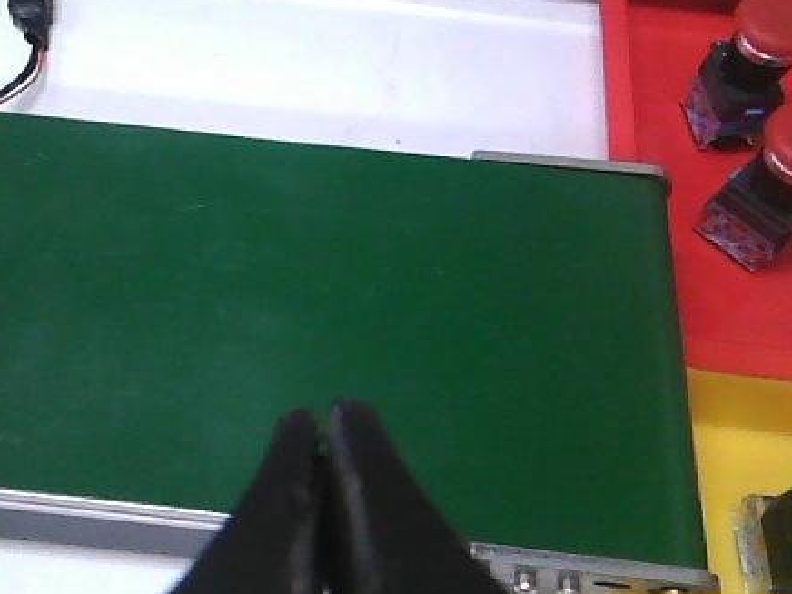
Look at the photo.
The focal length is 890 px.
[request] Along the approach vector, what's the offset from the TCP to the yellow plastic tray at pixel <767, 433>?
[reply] About 22.0 centimetres.
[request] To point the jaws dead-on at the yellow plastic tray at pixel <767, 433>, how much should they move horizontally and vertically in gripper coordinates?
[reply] 17.7 centimetres right / 13.6 centimetres down.
